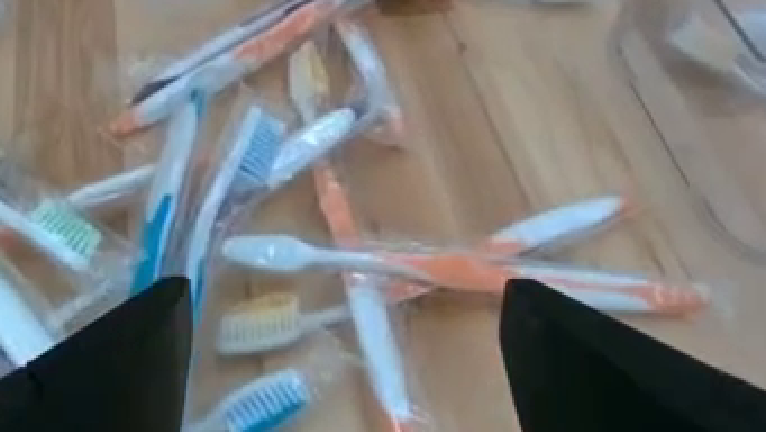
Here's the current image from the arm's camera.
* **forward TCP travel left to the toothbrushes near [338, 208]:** 17.7 centimeters.
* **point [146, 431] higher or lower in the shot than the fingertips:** Lower.
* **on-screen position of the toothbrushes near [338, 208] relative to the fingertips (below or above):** Above.
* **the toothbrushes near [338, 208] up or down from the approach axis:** Down.
